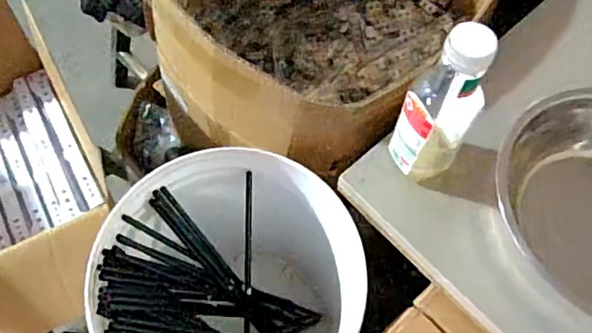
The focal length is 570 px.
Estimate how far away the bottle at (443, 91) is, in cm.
54.4
